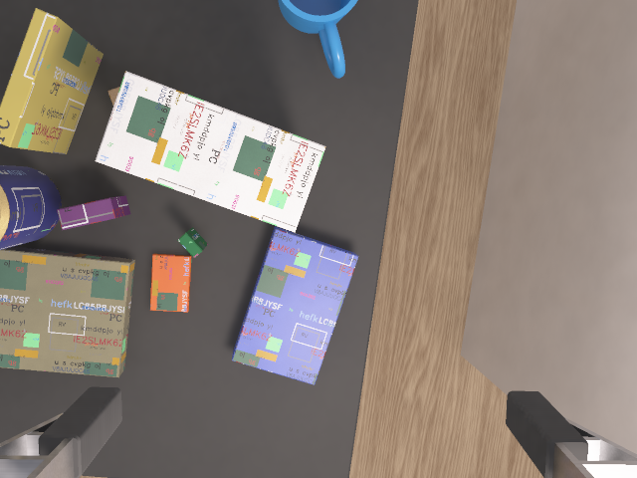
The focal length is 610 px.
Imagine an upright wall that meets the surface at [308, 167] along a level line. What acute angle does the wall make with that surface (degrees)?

90°

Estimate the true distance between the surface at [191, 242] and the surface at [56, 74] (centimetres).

16.0 centimeters

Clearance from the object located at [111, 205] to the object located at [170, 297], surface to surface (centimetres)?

4.0 centimeters

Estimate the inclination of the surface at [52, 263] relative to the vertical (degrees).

90°

